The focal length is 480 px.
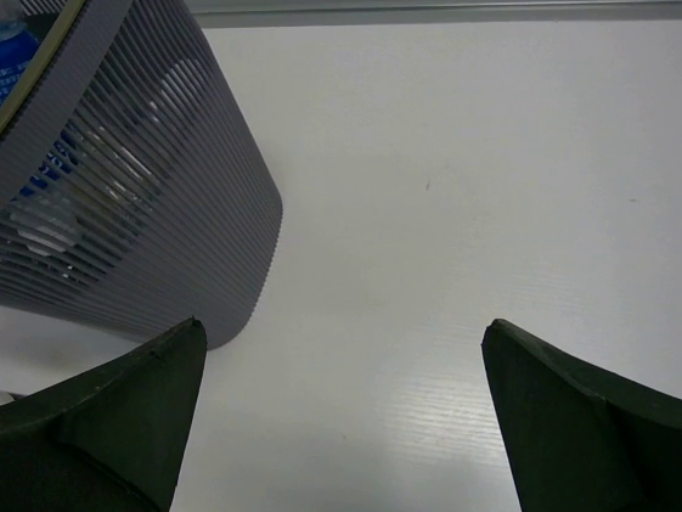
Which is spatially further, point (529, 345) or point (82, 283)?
point (82, 283)

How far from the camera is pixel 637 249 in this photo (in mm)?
405

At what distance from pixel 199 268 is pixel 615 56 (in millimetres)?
462

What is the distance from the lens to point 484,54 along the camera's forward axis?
0.519 meters

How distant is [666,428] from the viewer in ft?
0.209

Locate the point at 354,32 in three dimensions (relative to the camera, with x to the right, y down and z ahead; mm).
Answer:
(16, -267, 571)

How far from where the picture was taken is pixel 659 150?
43.5 cm

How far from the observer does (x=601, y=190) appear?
17.00 inches

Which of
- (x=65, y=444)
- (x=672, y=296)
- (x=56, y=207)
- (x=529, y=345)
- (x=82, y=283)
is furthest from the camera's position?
(x=672, y=296)

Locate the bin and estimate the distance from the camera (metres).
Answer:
(127, 195), 0.256 metres

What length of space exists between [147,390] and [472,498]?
33.2 centimetres

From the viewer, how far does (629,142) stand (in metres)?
0.444

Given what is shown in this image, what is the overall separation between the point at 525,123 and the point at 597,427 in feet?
1.475

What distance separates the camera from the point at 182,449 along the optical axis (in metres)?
0.128

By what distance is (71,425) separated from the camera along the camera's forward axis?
3.04 inches

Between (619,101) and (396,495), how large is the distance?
42.2 centimetres

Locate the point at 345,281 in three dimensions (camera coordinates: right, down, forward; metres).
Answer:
(0.005, 0.024, 0.451)

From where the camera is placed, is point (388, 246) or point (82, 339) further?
point (82, 339)
